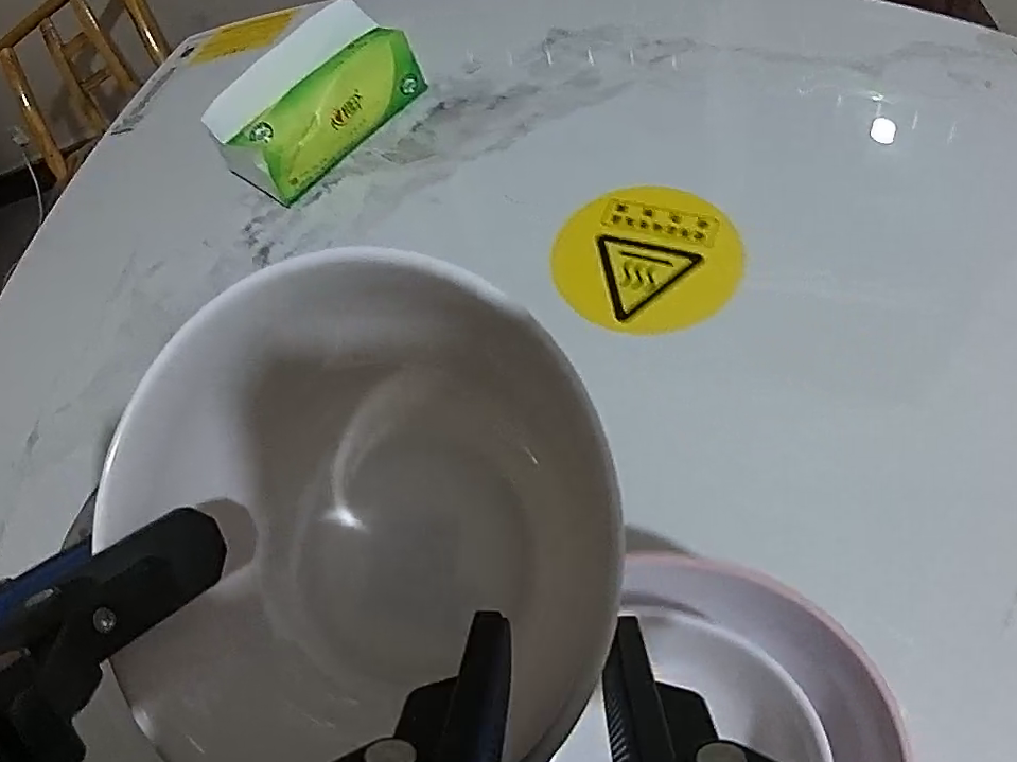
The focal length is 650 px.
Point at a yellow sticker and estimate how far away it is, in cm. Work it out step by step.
Pixel: (647, 262)
Edge pixels: (551, 260), (743, 260)
Span in pixels = 743 - 551 = 192 px
Physical span ≈ 9.8 cm
Distance from the camera = focal length × physical span / span in pixels = 650 × 9.8 / 192 = 33.2 cm
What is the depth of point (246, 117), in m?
0.340
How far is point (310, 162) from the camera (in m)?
0.368
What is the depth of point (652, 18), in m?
0.404
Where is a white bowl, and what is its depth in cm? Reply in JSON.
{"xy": [393, 448], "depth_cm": 15.8}
